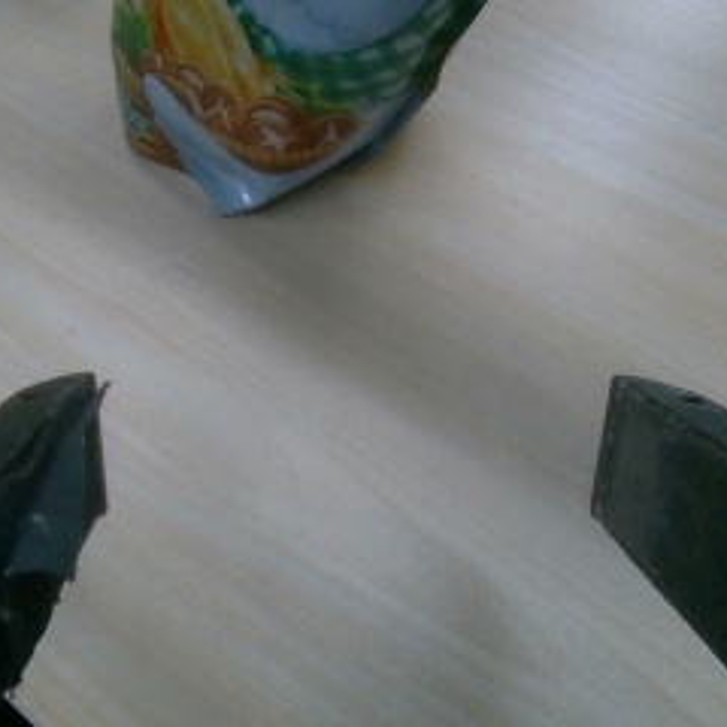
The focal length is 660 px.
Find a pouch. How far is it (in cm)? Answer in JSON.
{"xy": [283, 92], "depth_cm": 14.2}
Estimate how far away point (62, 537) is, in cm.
7.7
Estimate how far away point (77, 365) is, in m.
0.15
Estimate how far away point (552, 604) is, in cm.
13.0
